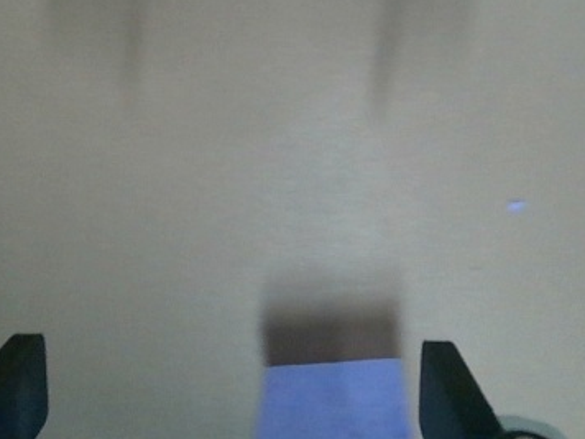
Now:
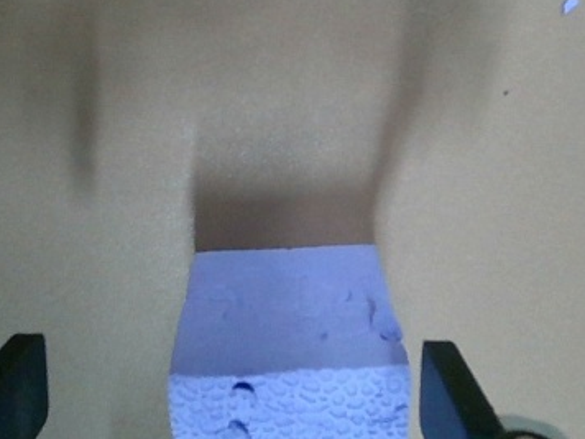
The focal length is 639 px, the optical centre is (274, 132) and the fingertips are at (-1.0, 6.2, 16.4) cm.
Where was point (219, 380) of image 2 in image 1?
out of view
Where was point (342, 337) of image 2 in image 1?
[372, 435]
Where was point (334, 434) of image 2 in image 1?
out of view
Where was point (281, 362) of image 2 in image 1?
out of view
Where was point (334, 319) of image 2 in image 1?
[366, 421]
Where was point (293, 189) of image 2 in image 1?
[334, 314]
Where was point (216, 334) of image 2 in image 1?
[281, 433]
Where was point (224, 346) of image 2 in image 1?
out of view
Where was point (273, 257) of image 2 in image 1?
[321, 370]
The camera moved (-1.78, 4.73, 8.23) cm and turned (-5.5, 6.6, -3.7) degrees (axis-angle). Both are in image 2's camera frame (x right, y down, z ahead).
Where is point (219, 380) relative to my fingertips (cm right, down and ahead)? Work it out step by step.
Same point in image 1: out of view, so can't triangulate
Depth ≈ 14.4 cm
Right of the camera = (x − centre x) × depth ÷ focal length = (219 − 274) × 14.4 ÷ 639 = -1.2 cm
Down from the camera = (y − centre y) × depth ÷ focal length = (380 − 132) × 14.4 ÷ 639 = 5.6 cm
Offset = (right, down, depth) − fingertips = (-1.2, 5.6, 14.4) − (-1.0, 6.2, 16.4) = (-0.2, -0.6, -2.0) cm
Between the fingers? yes
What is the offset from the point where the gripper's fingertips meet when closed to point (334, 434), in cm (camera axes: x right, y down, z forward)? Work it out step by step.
Same point in image 1: out of view, so can't triangulate
Depth ≈ 14.7 cm
Right of the camera = (x − centre x) × depth ÷ focal length = (334 − 274) × 14.7 ÷ 639 = 1.4 cm
Down from the camera = (y − centre y) × depth ÷ focal length = (434 − 132) × 14.7 ÷ 639 = 6.9 cm
Offset = (right, down, depth) − fingertips = (1.4, 6.9, 14.7) − (-1.0, 6.2, 16.4) = (2.4, 0.7, -1.7) cm
Between the fingers? maybe
